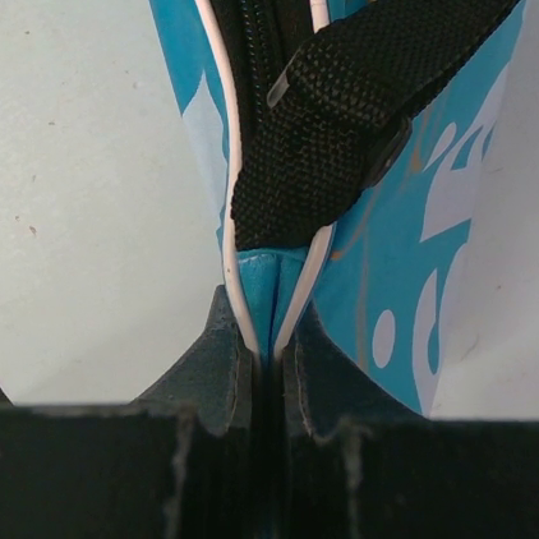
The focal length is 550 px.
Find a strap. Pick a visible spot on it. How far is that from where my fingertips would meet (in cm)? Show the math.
Where the fingertips would meet: at (269, 298), depth ≈ 14.9 cm
Strap: at (377, 63), depth ≈ 9.3 cm
Forward = object depth - fingertip depth = 9.3 - 14.9 = -5.6 cm
Right of the fingertips ≈ 1.9 cm
Down from the fingertips ≈ -4.6 cm
Total distance = √(forward² + right² + down²) = √((-5.6)² + 1.9² + (-4.6)²) = 7.5 cm
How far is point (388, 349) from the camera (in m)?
0.20
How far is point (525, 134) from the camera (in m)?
0.31
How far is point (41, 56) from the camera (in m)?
0.25
